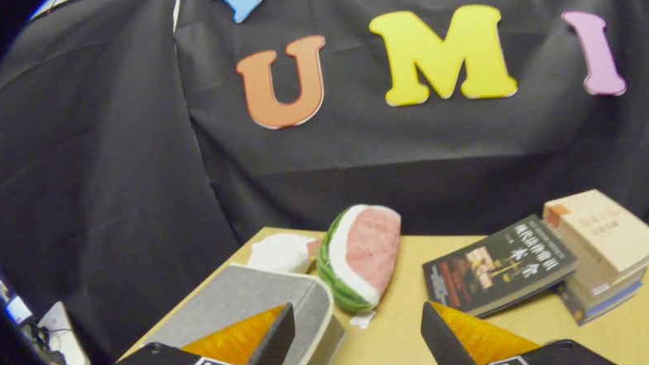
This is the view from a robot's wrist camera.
<question>Where along the depth axis is the point at (347, 2), counting from the camera?
(a) 0.317 m
(b) 0.088 m
(c) 0.167 m
(d) 0.603 m</question>
<answer>(d) 0.603 m</answer>
<question>Of the point at (500, 61) and the point at (366, 78), which one is farther from the camera?
(a) the point at (500, 61)
(b) the point at (366, 78)</question>
<answer>(b) the point at (366, 78)</answer>
<question>What is the depth value of the point at (360, 119)?
(a) 0.708 m
(b) 1.551 m</question>
<answer>(a) 0.708 m</answer>
